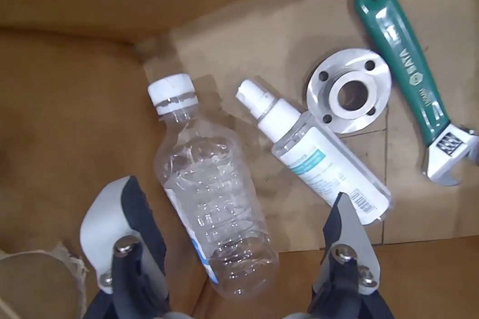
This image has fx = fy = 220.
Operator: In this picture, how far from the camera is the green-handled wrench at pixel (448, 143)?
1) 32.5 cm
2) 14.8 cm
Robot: 2) 14.8 cm
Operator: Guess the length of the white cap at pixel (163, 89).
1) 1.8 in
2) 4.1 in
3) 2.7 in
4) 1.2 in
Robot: 4) 1.2 in
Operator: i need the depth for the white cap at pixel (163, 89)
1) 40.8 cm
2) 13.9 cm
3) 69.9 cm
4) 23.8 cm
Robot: 2) 13.9 cm
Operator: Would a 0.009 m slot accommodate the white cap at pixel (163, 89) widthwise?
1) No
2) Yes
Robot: 1) No
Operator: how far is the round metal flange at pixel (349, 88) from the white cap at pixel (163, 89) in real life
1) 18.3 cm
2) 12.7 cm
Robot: 2) 12.7 cm
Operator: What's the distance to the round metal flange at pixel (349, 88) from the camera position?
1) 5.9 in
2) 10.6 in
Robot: 1) 5.9 in
